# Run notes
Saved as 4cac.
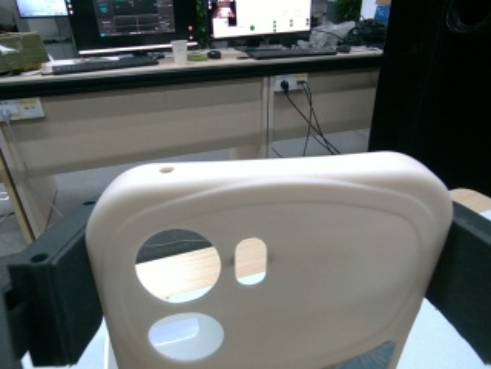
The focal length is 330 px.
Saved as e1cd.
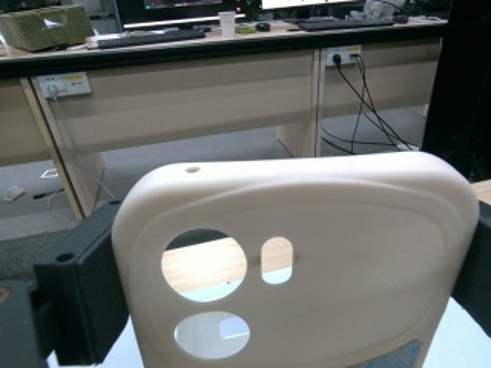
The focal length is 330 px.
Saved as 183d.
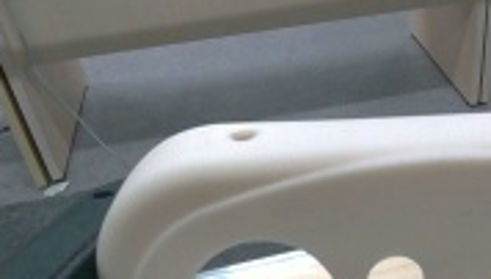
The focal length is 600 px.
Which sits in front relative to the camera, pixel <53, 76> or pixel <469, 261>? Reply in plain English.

Between pixel <53, 76> and pixel <469, 261>, the one closer to the camera is pixel <469, 261>.

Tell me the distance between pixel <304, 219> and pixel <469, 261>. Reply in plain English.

In the real scene, pixel <304, 219> and pixel <469, 261> are separated by 21 millimetres, point to point.

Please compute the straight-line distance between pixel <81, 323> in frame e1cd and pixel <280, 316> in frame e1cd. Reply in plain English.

From pixel <81, 323> in frame e1cd to pixel <280, 316> in frame e1cd it is 44 millimetres.

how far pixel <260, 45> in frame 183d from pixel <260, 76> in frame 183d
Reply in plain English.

The straight-line distance between pixel <260, 45> in frame 183d and pixel <260, 76> in frame 183d is 232 millimetres.

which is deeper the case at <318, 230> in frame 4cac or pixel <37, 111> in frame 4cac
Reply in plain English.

From the camera's viewpoint, the farther of the case at <318, 230> in frame 4cac and pixel <37, 111> in frame 4cac is pixel <37, 111> in frame 4cac.

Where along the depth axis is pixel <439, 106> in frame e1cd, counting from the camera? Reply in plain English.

In camera coordinates, pixel <439, 106> in frame e1cd has a depth of 1252 millimetres.

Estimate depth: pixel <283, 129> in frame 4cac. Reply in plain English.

The camera sees pixel <283, 129> in frame 4cac at a depth of 1760 millimetres.

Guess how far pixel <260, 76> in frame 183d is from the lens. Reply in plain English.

The distance from the camera to pixel <260, 76> in frame 183d comes out to 2068 millimetres.

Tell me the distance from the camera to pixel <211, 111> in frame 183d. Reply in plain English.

The depth of pixel <211, 111> in frame 183d is 1919 millimetres.

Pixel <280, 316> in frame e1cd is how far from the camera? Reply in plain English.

Pixel <280, 316> in frame e1cd is at a depth of 81 millimetres.

